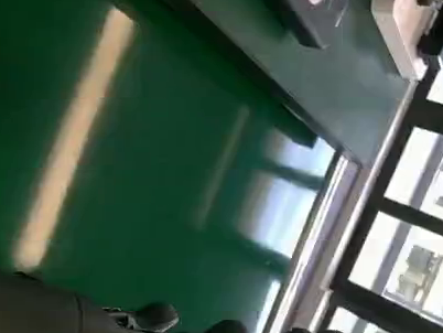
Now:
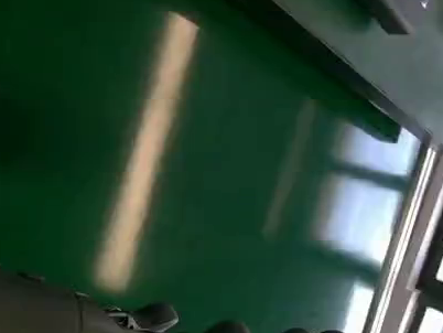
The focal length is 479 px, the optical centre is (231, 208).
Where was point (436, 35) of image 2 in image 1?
[353, 53]
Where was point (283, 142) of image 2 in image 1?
[204, 136]
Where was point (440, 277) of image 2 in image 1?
[352, 279]
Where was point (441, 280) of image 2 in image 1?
[353, 282]
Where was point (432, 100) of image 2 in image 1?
[346, 113]
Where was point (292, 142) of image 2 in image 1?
[212, 137]
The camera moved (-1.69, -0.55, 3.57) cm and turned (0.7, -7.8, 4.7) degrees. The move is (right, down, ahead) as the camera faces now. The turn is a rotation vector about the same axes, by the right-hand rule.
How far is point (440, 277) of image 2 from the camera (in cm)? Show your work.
Match in image 1: (352, 279)
Lens distortion: small
Without the rotation = (352, 279) rotated by (-0.7, 7.8, -4.7) degrees = (431, 275)
Shift in x = 431 - 440 = -9 px, too small to triangulate
Depth by eye: about 253.8 cm
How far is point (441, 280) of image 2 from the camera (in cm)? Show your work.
Match in image 1: (353, 282)
Lens distortion: small
Without the rotation = (353, 282) rotated by (-0.7, 7.8, -4.7) degrees = (432, 278)
Shift in x = 432 - 441 = -9 px, too small to triangulate
Depth by eye: about 252.5 cm
